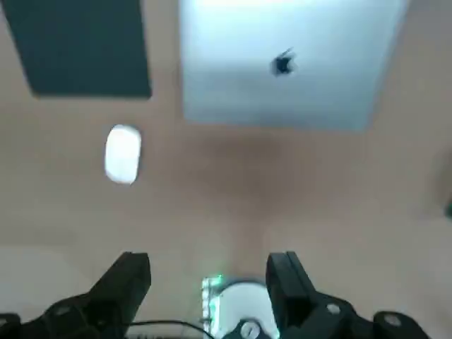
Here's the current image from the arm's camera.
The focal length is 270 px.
gripper opening for the dark apple logo = 0.03 m.
